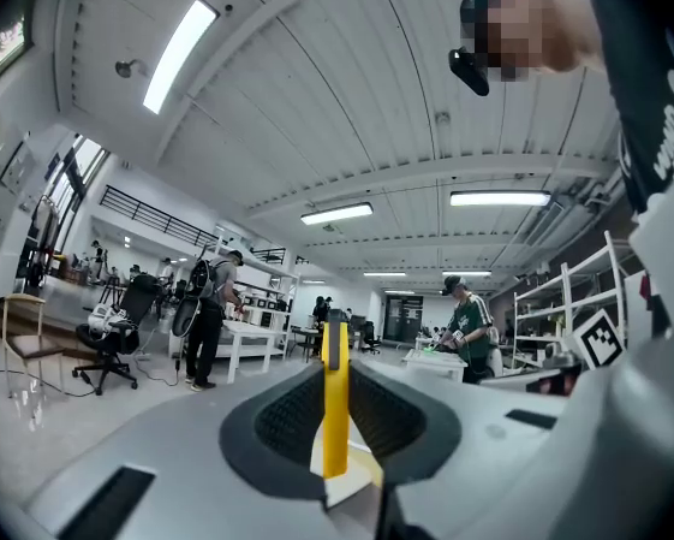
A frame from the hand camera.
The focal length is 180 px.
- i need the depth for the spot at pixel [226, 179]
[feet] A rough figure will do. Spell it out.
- eight feet
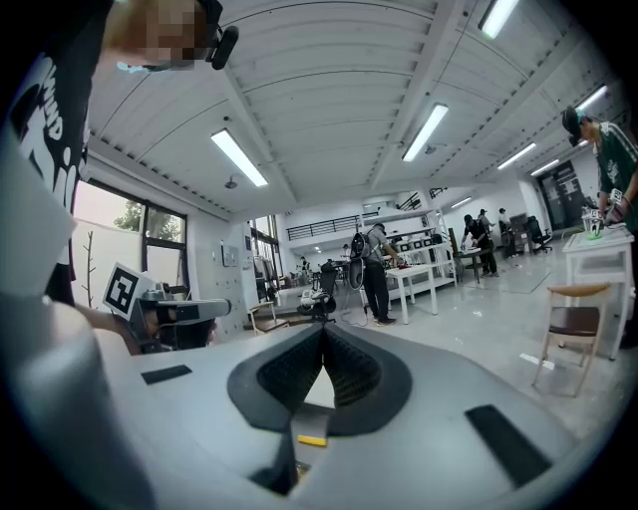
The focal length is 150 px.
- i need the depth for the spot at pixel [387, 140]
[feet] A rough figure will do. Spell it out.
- seven feet
